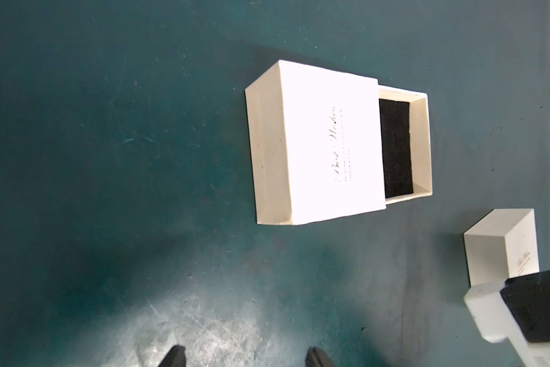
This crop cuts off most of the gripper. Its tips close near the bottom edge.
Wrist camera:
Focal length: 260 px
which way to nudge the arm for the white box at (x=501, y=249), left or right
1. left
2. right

2

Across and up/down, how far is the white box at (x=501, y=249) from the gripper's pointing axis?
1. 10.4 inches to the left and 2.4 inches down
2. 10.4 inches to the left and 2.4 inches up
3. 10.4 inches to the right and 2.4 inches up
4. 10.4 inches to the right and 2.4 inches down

4

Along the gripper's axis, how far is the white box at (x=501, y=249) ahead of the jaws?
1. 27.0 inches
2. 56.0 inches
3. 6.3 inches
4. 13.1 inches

3

